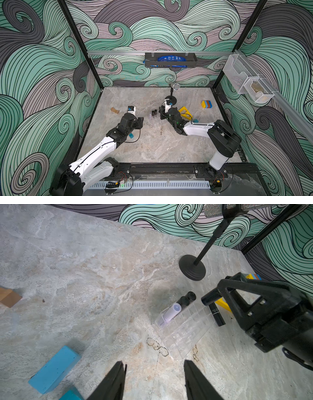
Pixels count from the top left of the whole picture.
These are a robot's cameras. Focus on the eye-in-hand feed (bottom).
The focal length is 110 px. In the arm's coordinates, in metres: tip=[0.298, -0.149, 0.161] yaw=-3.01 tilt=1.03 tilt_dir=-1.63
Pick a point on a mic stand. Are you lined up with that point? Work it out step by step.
Mic stand: pixel (192, 267)
Spot straight below the gripper: (132, 370)
Gap right in the image ≈ 0.183 m
Gap up in the image ≈ 0.302 m
Image right, in the arm's axes = (cos(yaw), sin(yaw)) = (cos(-3.01), sin(-3.01)) = (-0.991, -0.131)
Image up, in the arm's axes = (-sin(yaw), cos(yaw)) = (0.131, -0.991)
Move = gap right × image right + gap up × image up = 0.183 × (-0.991, -0.131) + 0.302 × (0.131, -0.991) = (-0.142, -0.323) m
Goal = tip + move = (0.298, -0.149) + (-0.142, -0.323) = (0.156, -0.472) m
Length of the move = √((-0.142)² + (-0.323)²) = 0.353 m
Lined up (within 0.02 m)? 0.353 ≥ 0.02, so no
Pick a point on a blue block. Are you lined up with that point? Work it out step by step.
Blue block: pixel (54, 369)
Spot straight below the gripper: (132, 370)
Gap right in the image ≈ -0.121 m
Gap up in the image ≈ 0.000 m
Image right, in the arm's axes = (cos(yaw), sin(yaw)) = (cos(-3.01), sin(-3.01)) = (-0.991, -0.131)
Image up, in the arm's axes = (-sin(yaw), cos(yaw)) = (0.131, -0.991)
Move = gap right × image right + gap up × image up = -0.121 × (-0.991, -0.131) + 0.000 × (0.131, -0.991) = (0.120, 0.016) m
Goal = tip + move = (0.298, -0.149) + (0.120, 0.016) = (0.418, -0.133) m
Length of the move = √(0.120² + 0.016²) = 0.121 m
Lined up (within 0.02 m)? 0.121 ≥ 0.02, so no
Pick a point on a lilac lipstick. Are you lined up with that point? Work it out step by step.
Lilac lipstick: pixel (171, 312)
Spot straight below the gripper: (132, 370)
Gap right in the image ≈ 0.049 m
Gap up in the image ≈ 0.082 m
Image right, in the arm's axes = (cos(yaw), sin(yaw)) = (cos(-3.01), sin(-3.01)) = (-0.991, -0.131)
Image up, in the arm's axes = (-sin(yaw), cos(yaw)) = (0.131, -0.991)
Move = gap right × image right + gap up × image up = 0.049 × (-0.991, -0.131) + 0.082 × (0.131, -0.991) = (-0.038, -0.088) m
Goal = tip + move = (0.298, -0.149) + (-0.038, -0.088) = (0.260, -0.237) m
Length of the move = √((-0.038)² + (-0.088)²) = 0.096 m
Lined up (within 0.02 m)? 0.096 ≥ 0.02, so no
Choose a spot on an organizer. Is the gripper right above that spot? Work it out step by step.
Organizer: pixel (184, 333)
Spot straight below the gripper: (132, 370)
Gap right in the image ≈ 0.133 m
Gap up in the image ≈ 0.081 m
Image right, in the arm's axes = (cos(yaw), sin(yaw)) = (cos(-3.01), sin(-3.01)) = (-0.991, -0.131)
Image up, in the arm's axes = (-sin(yaw), cos(yaw)) = (0.131, -0.991)
Move = gap right × image right + gap up × image up = 0.133 × (-0.991, -0.131) + 0.081 × (0.131, -0.991) = (-0.121, -0.098) m
Goal = tip + move = (0.298, -0.149) + (-0.121, -0.098) = (0.177, -0.247) m
Length of the move = √((-0.121)² + (-0.098)²) = 0.156 m
Lined up (within 0.02 m)? 0.156 ≥ 0.02, so no
